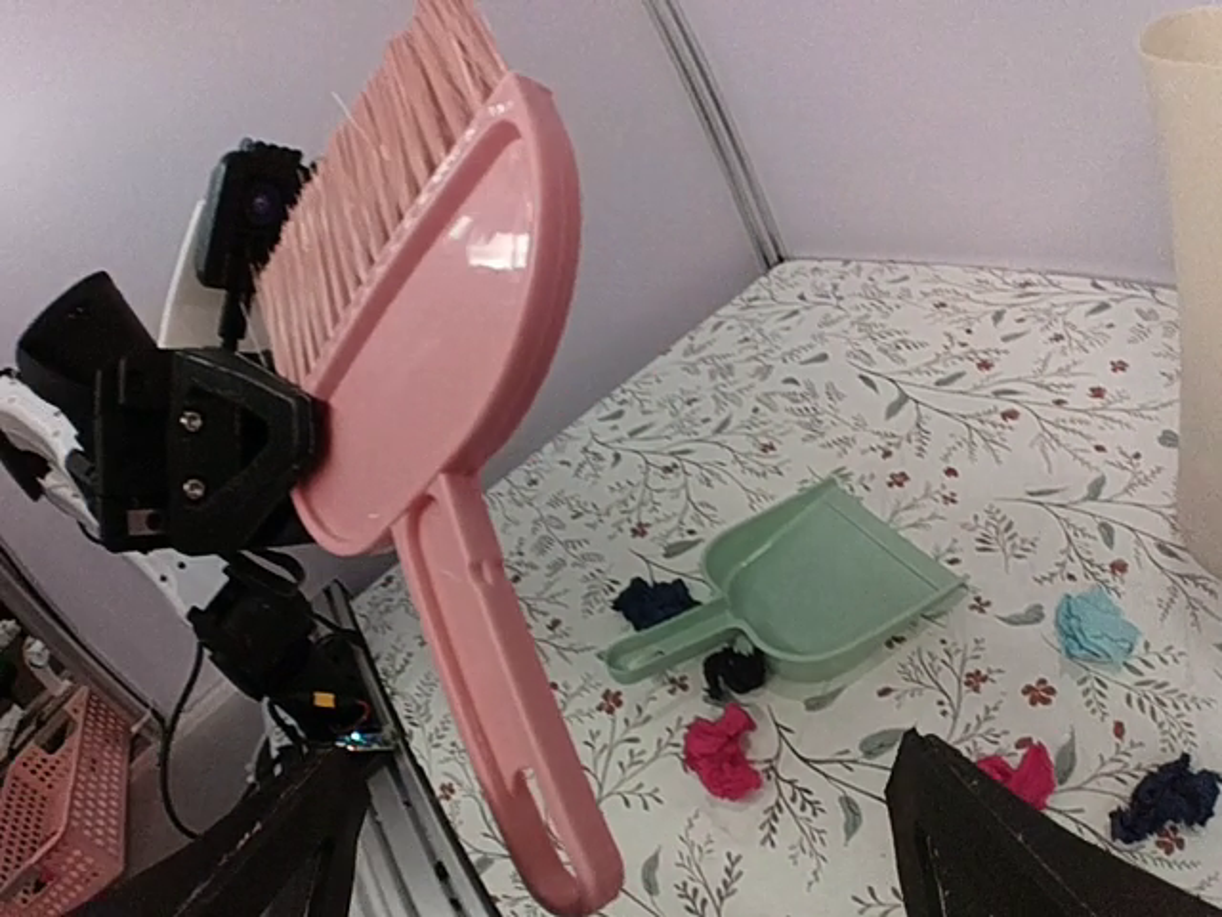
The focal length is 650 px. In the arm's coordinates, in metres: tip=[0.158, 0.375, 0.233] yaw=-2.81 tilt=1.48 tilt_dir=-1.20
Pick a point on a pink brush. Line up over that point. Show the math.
Pink brush: pixel (417, 277)
Going straight down, the gripper lands at: (622, 787)
Error right in the image ≈ -0.006 m
Error up in the image ≈ 0.063 m
Image right, in the arm's axes = (cos(yaw), sin(yaw)) = (cos(-2.81), sin(-2.81)) = (-0.946, -0.326)
Image up, in the arm's axes = (-sin(yaw), cos(yaw)) = (0.326, -0.946)
Move = error right × image right + error up × image up = -0.006 × (-0.946, -0.326) + 0.063 × (0.326, -0.946) = (0.026, -0.058) m
Target = tip + move = (0.158, 0.375) + (0.026, -0.058) = (0.184, 0.317) m
Distance to move = √(0.026² + (-0.058)²) = 0.064 m
Lined up to begin with (within 0.02 m)? 0.064 ≥ 0.02, so no
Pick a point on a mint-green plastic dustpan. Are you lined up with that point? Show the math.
Mint-green plastic dustpan: pixel (816, 581)
Going straight down, the gripper lands at: (622, 787)
Error right in the image ≈ 0.034 m
Error up in the image ≈ 0.244 m
Image right, in the arm's axes = (cos(yaw), sin(yaw)) = (cos(-2.81), sin(-2.81)) = (-0.946, -0.326)
Image up, in the arm's axes = (-sin(yaw), cos(yaw)) = (0.326, -0.946)
Move = error right × image right + error up × image up = 0.034 × (-0.946, -0.326) + 0.244 × (0.326, -0.946) = (0.047, -0.242) m
Target = tip + move = (0.158, 0.375) + (0.047, -0.242) = (0.205, 0.133) m
Distance to move = √(0.047² + (-0.242)²) = 0.247 m
Lined up (within 0.02 m)? 0.247 ≥ 0.02, so no
